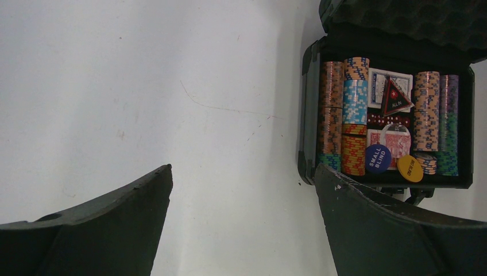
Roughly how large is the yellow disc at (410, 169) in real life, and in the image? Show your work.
Real size ≈ 4.4 cm
Opposite edges: (404, 156), (416, 182)
Size in the image = √((416 − 404)² + (182 − 156)²) = 29 px
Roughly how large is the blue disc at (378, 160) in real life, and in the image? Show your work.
Real size ≈ 4.6 cm
Opposite edges: (378, 144), (378, 173)
Size in the image = 173 − 144 = 29 px
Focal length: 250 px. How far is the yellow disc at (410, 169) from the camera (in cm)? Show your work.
Depth = focal length × real size / size in the image = 250 × 4.4 / 29 = 37.9 cm
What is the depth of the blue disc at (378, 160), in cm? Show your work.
Depth = focal length × real size / size in the image = 250 × 4.6 / 29 = 39.7 cm
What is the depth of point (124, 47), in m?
0.326
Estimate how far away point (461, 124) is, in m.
0.432
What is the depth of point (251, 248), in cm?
36.7
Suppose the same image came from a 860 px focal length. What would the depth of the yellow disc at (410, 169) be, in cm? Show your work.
Depth = focal length × real size / size in the image = 860 × 4.4 / 29 = 130.5 cm
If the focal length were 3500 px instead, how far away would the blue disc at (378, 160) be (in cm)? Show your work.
Depth = focal length × real size / size in the image = 3500 × 4.6 / 29 = 555.2 cm
